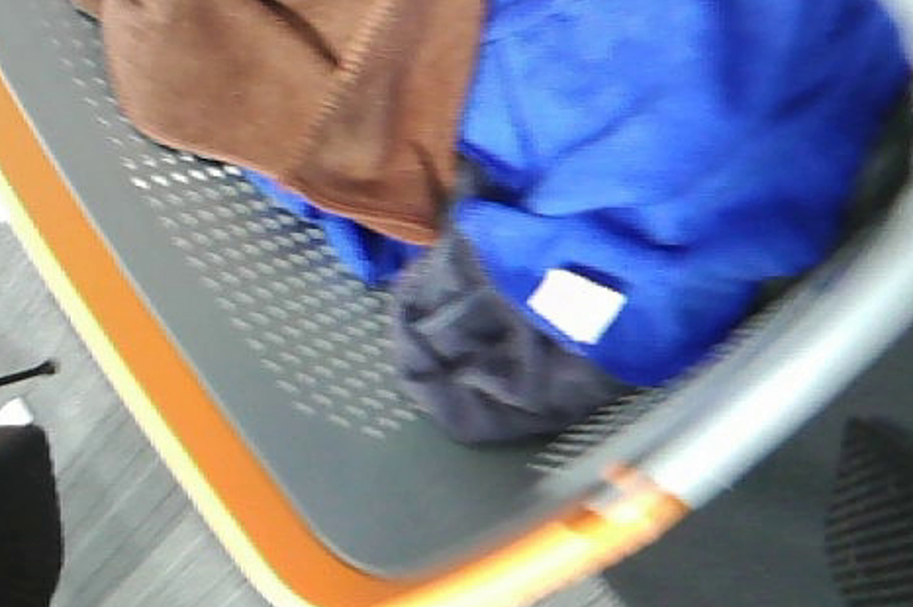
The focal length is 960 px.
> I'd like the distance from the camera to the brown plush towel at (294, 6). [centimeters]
Approx. 39.1 cm.
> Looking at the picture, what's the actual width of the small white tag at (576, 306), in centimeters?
Approx. 3.0 cm.
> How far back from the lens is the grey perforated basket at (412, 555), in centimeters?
Approx. 31.4 cm.
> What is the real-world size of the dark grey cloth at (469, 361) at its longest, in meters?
Approx. 0.095 m.
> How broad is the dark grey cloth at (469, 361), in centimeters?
Approx. 5.6 cm.
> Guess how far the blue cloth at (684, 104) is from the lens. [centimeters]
Approx. 31.6 cm.
